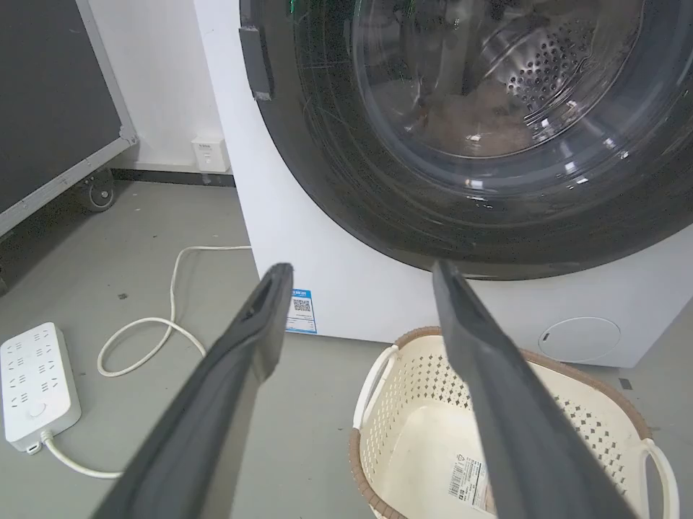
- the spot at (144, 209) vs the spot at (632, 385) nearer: spot at (632, 385)
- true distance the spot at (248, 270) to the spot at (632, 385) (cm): 77.5
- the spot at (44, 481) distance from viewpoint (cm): 50.8
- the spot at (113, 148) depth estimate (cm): 103.1
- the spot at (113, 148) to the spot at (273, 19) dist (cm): 94.9
